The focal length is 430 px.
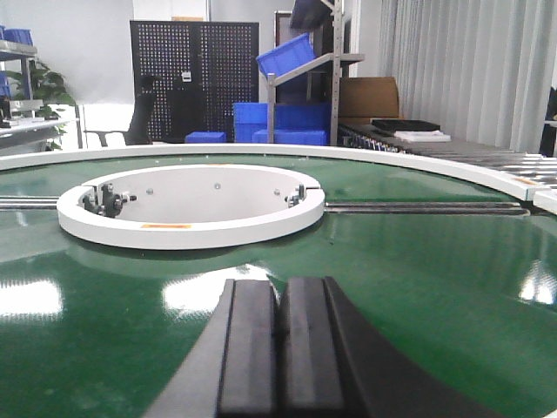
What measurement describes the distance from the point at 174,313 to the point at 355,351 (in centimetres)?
47.2

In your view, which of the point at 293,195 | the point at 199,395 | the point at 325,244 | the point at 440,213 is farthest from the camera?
the point at 293,195

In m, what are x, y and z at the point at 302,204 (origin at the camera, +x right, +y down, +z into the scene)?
(0.051, 0.018, 0.873)

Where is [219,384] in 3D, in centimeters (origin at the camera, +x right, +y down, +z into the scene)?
(-1.1, 3.6, 8.2)

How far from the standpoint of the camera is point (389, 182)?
126.0 cm

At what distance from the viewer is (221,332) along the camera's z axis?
0.098 metres

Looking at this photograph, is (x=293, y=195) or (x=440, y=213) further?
(x=293, y=195)

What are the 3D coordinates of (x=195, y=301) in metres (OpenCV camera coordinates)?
(-0.104, 0.136, 0.554)

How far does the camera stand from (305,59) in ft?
9.433

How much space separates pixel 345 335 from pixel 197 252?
639mm

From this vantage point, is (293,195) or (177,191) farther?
(177,191)

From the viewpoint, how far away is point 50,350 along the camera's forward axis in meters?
0.449

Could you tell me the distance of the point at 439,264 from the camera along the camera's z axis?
0.672 m

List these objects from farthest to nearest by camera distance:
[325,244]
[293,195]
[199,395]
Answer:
[293,195]
[325,244]
[199,395]

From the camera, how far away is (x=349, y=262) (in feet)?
2.222

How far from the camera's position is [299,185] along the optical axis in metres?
1.066

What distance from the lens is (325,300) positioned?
110 mm

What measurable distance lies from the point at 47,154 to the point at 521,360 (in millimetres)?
1549

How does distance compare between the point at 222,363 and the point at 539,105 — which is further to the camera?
the point at 539,105

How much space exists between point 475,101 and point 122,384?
2.786 metres

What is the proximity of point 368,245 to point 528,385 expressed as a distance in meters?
0.371

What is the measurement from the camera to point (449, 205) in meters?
1.015

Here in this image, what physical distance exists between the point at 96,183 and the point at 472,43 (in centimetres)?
259.4
